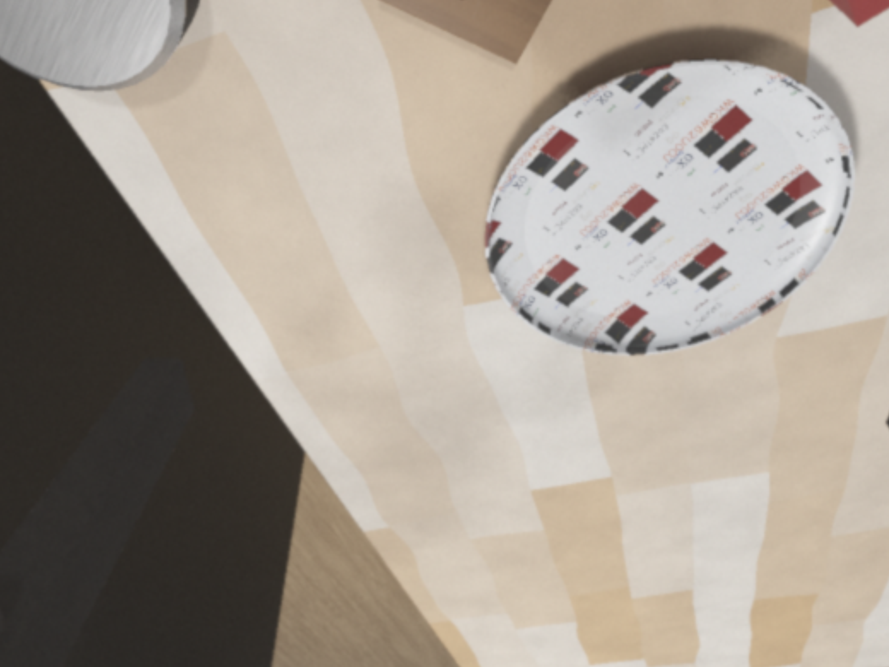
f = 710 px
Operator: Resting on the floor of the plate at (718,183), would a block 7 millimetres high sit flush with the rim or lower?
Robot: yes
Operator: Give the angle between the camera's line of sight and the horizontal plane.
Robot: 44°
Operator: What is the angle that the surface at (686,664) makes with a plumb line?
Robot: 90°
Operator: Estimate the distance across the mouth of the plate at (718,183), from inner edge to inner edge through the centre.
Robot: 174 millimetres
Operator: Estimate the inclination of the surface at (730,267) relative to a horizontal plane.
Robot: 0°
